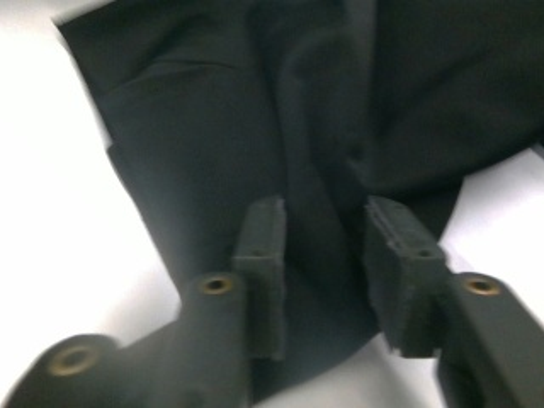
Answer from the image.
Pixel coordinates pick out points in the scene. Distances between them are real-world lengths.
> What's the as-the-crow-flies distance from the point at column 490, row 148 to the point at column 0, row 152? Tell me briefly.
It comes to 0.176 m.
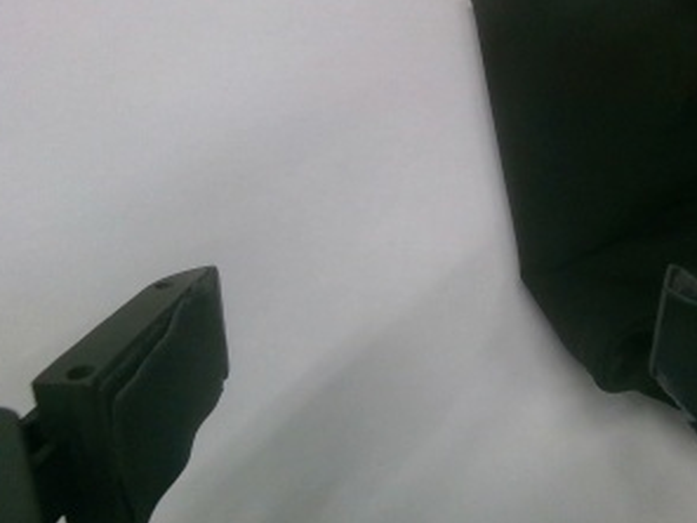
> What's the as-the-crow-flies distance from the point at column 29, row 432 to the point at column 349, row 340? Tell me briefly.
It comes to 0.090 m.
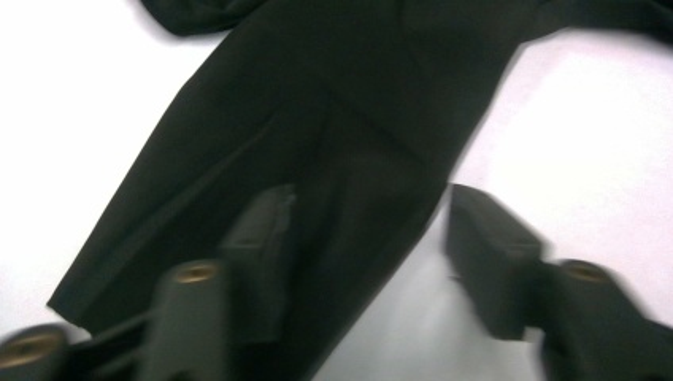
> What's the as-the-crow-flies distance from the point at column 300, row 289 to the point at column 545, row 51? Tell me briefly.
It comes to 0.136 m.
